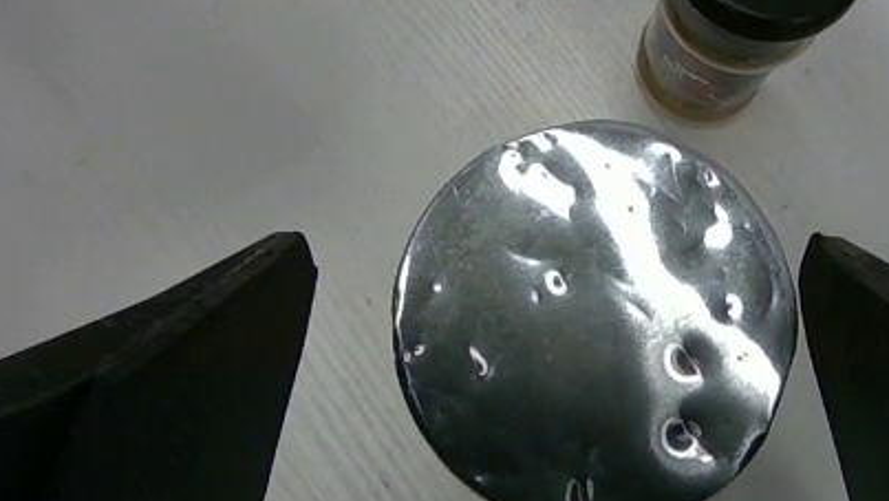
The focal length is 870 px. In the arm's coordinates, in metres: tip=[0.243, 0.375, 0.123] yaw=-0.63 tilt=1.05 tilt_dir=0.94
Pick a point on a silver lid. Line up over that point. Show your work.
Silver lid: at (594, 338)
Going straight down, the gripper lands at: (550, 252)
Gap right in the picture ≈ 0.006 m
Gap up in the picture ≈ -0.014 m
Picture right, in the arm's axes = (cos(yaw), sin(yaw)) = (cos(-0.63), sin(-0.63)) = (0.808, -0.589)
Picture up, in the arm's axes = (-sin(yaw), cos(yaw)) = (0.589, 0.808)
Move = gap right × picture right + gap up × picture up = 0.006 × (0.808, -0.589) + (-0.014) × (0.589, 0.808) = (-0.003, -0.015) m
New position = tip + move = (0.243, 0.375) + (-0.003, -0.015) = (0.240, 0.360) m
Length of the move = √((-0.003)² + (-0.015)²) = 0.015 m
Lined up already (within 0.02 m)? 0.015 < 0.02, so yes
